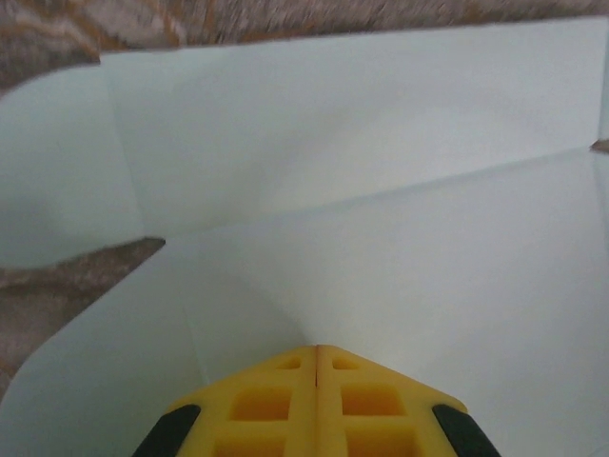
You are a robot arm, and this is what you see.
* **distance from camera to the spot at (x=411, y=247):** 10.8cm
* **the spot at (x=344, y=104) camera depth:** 10.0cm
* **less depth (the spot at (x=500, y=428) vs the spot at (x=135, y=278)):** The spot at (x=135, y=278)
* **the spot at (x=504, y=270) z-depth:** 11.9cm
